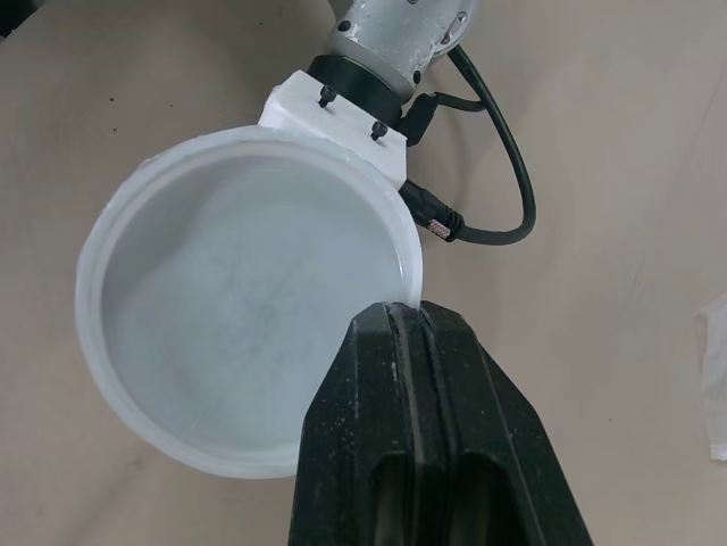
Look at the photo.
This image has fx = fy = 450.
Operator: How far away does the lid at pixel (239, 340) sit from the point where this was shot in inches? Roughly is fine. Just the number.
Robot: 4
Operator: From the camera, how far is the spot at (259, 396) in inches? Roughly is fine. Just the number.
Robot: 4
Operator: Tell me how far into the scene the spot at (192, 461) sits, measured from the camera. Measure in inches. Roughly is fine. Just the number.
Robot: 4
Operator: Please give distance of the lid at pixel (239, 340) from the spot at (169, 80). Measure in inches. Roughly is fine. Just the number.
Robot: 7
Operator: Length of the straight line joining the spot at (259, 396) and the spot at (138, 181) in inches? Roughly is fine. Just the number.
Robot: 2
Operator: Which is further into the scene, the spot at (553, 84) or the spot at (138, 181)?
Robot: spot at (553, 84)
